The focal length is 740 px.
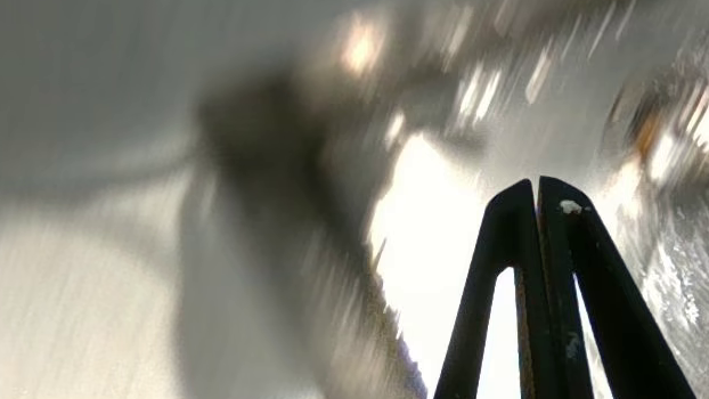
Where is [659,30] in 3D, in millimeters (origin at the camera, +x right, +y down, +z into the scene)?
(214, -119, 497)

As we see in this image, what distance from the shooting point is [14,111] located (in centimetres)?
33.5

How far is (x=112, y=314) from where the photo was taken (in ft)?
1.09

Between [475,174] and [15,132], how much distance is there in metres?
0.29

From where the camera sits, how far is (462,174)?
0.52 m

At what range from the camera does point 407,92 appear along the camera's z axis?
1.737 ft

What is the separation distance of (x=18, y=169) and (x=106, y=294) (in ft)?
0.21

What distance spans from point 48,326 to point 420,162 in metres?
0.27

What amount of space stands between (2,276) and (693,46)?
1.441ft

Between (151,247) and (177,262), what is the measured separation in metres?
0.01

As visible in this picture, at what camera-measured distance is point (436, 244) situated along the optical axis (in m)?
0.52

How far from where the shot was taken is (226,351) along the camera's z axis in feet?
1.08

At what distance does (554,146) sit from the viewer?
513 millimetres

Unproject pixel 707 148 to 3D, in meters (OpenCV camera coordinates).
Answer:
(0.251, -0.037, 0.496)

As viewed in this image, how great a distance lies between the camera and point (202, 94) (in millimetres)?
331

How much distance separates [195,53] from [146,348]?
12.7 cm

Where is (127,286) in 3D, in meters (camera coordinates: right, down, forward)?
(-0.093, 0.037, 0.331)

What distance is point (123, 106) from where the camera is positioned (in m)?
0.33
